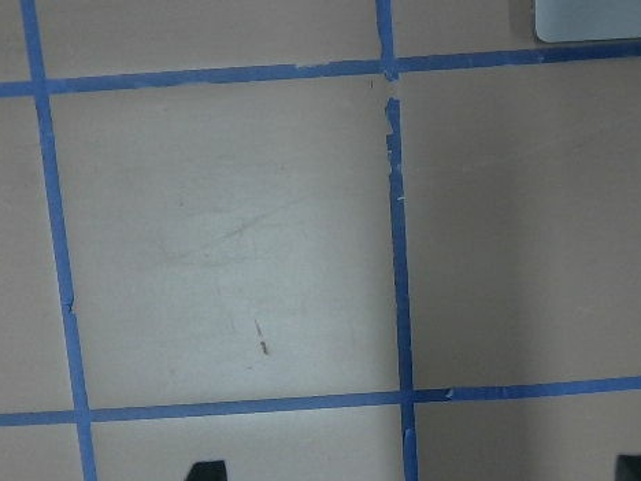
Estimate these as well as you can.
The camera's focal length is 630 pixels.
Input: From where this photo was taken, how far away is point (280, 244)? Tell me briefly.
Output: 45.6 cm, roughly.
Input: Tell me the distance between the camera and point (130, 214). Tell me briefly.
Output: 46.0 cm, roughly.
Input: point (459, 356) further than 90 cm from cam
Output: Nope
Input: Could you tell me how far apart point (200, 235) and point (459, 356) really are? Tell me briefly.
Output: Somewhere around 20.7 cm.
